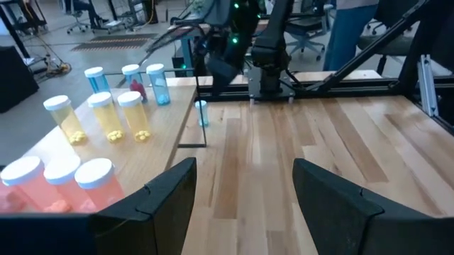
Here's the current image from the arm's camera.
A gripper heading camera-right to come level with the yellow medicine bottle at (100, 100) halts here. Which error is this, stopped short or overshot? overshot
If a marble started at the yellow medicine bottle at (100, 100) and rolled straight toward the right edge of the photo, would it cross the photo's centre line? yes
If the robot turned its wrist camera as little as possible so that the white cap at (93, 174) ended up dead centre, would it turn right or left? left
If the photo is revealed on screen with an upward wipe, which of the white cap at (93, 174) or the yellow medicine bottle at (100, 100) shows up first? the white cap
If the camera were level and pointing due south, would the white cap at (93, 174) be toward the east or west? east
